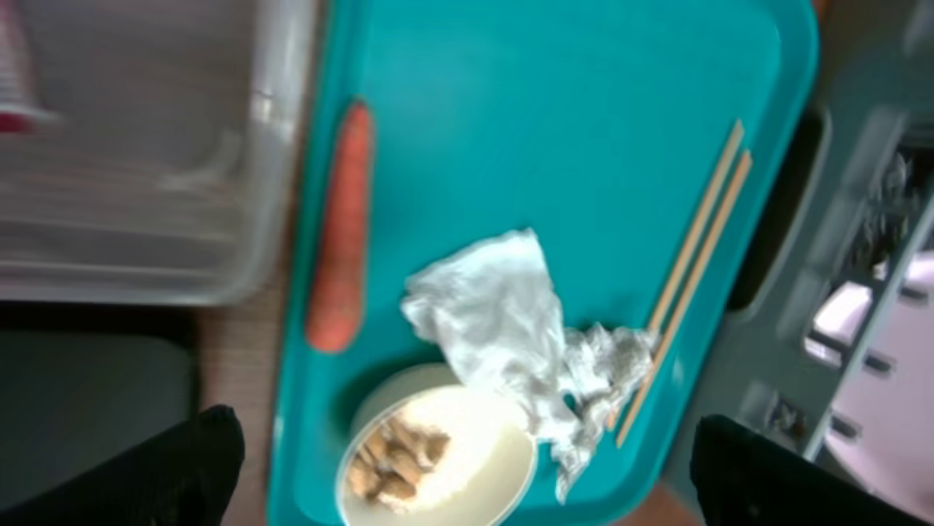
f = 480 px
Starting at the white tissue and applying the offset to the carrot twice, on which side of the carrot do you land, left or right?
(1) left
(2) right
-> 1
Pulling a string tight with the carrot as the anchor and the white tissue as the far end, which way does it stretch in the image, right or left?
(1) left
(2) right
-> 2
